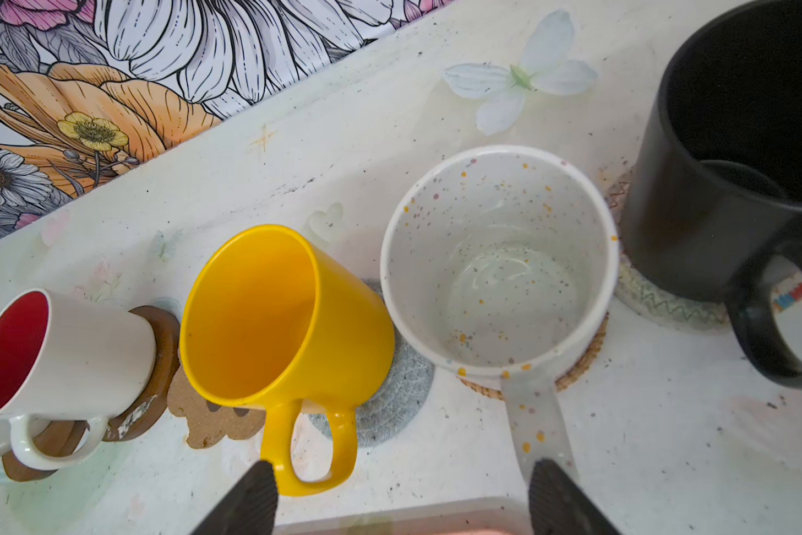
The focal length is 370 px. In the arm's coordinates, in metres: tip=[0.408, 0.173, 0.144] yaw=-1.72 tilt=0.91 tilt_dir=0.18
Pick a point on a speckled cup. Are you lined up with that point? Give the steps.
Speckled cup: pixel (498, 257)
Where the gripper would land if it went straight down: (489, 451)
Offset right in the image ≈ 0.018 m
Offset up in the image ≈ 0.103 m
Image right, in the arm's axes = (cos(yaw), sin(yaw)) = (cos(-1.72), sin(-1.72)) = (-0.149, -0.989)
Image up, in the arm's axes = (-sin(yaw), cos(yaw)) = (0.989, -0.149)
Move = offset right * image right + offset up * image up = 0.018 * (-0.149, -0.989) + 0.103 * (0.989, -0.149) = (0.099, -0.033) m
Goal = tip + move = (0.408, 0.173) + (0.099, -0.033) = (0.507, 0.140) m
Length of the move = sqrt(0.099^2 + (-0.033)^2) = 0.104 m
Lined up (within 0.02 m)? 0.104 >= 0.02, so no
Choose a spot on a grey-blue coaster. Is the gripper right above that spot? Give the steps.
Grey-blue coaster: pixel (394, 395)
Where the gripper would land if it went straight down: (489, 451)
Offset right in the image ≈ -0.056 m
Offset up in the image ≈ 0.030 m
Image right, in the arm's axes = (cos(yaw), sin(yaw)) = (cos(-1.72), sin(-1.72)) = (-0.149, -0.989)
Image up, in the arm's axes = (-sin(yaw), cos(yaw)) = (0.989, -0.149)
Move = offset right * image right + offset up * image up = -0.056 * (-0.149, -0.989) + 0.030 * (0.989, -0.149) = (0.038, 0.051) m
Goal = tip + move = (0.408, 0.173) + (0.038, 0.051) = (0.446, 0.224) m
Length of the move = sqrt(0.038^2 + 0.051^2) = 0.064 m
Lined up (within 0.02 m)? 0.064 >= 0.02, so no
